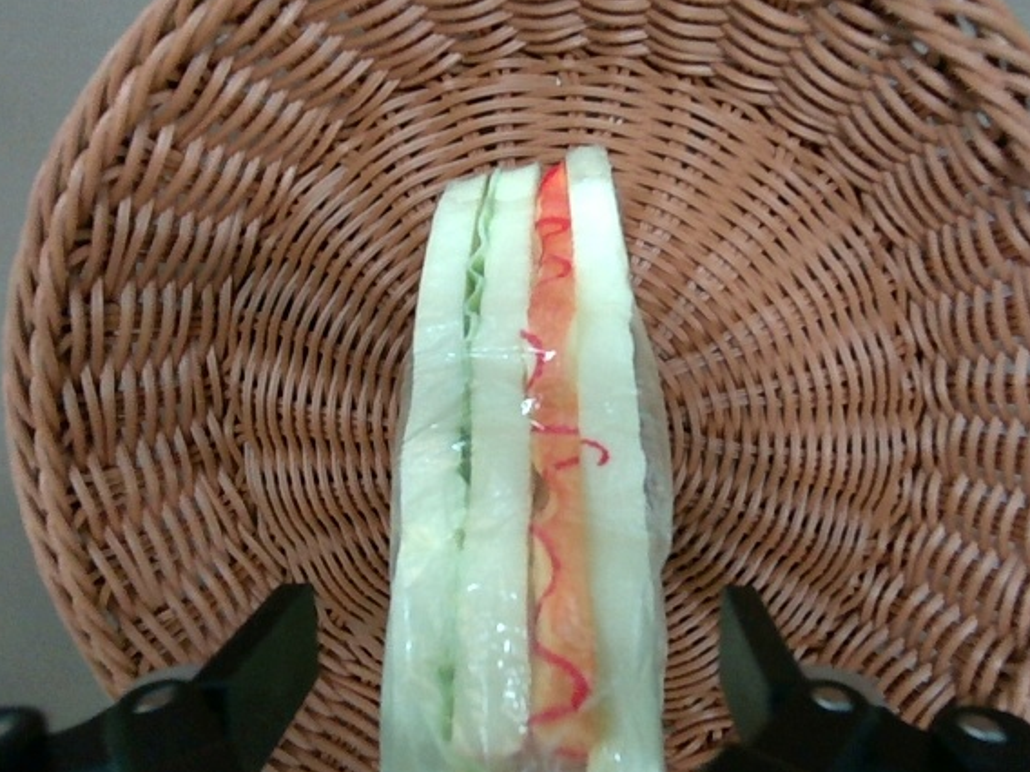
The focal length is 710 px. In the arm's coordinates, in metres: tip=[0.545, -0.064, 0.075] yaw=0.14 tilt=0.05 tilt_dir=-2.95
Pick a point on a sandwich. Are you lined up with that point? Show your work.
Sandwich: pixel (526, 528)
Spot straight below the gripper: (524, 598)
Error right in the image ≈ 0.005 m
Error up in the image ≈ 0.029 m
Image right, in the arm's axes = (cos(yaw), sin(yaw)) = (cos(0.14), sin(0.14)) = (0.990, 0.140)
Image up, in the arm's axes = (-sin(yaw), cos(yaw)) = (-0.140, 0.990)
Move = error right · image right + error up · image up = 0.005 · (0.990, 0.140) + 0.029 · (-0.140, 0.990) = (0.001, 0.029) m
Goal = tip + move = (0.545, -0.064) + (0.001, 0.029) = (0.546, -0.035) m
Distance to move = √(0.001² + 0.029²) = 0.029 m
Lined up (within 0.02 m)? 0.029 ≥ 0.02, so no
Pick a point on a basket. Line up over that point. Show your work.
Basket: pixel (862, 292)
Spot straight below the gripper: (524, 598)
Error right in the image ≈ 0.094 m
Error up in the image ≈ 0.067 m
Image right, in the arm's axes = (cos(yaw), sin(yaw)) = (cos(0.14), sin(0.14)) = (0.990, 0.140)
Image up, in the arm's axes = (-sin(yaw), cos(yaw)) = (-0.140, 0.990)
Move = error right · image right + error up · image up = 0.094 · (0.990, 0.140) + 0.067 · (-0.140, 0.990) = (0.084, 0.079) m
Goal = tip + move = (0.545, -0.064) + (0.084, 0.079) = (0.629, 0.015) m
Distance to move = √(0.084² + 0.079²) = 0.115 m
Lined up before the move (within 0.02 m)? 0.115 ≥ 0.02, so no
